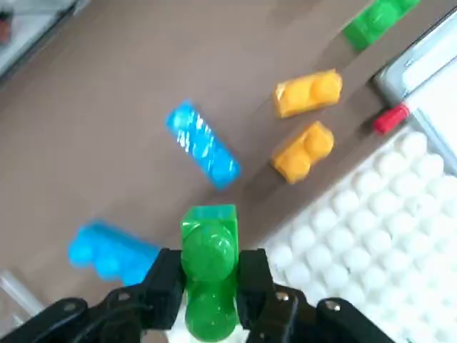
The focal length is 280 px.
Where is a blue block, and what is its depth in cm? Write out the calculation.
Pixel: (186, 124)
Edges: (174, 109), (231, 181)
Size in the image = √((231 − 174)² + (181 − 109)²) = 92 px
Real size ≈ 9.3 cm
Distance from the camera = focal length × real size / size in the image = 280 × 9.3 / 92 = 28.3 cm
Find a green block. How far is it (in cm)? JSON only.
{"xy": [383, 14], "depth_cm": 26.0}
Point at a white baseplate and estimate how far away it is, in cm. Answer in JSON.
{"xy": [373, 244], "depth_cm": 31.2}
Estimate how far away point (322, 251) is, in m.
0.31
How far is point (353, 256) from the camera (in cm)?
31.4
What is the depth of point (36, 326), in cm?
8.2
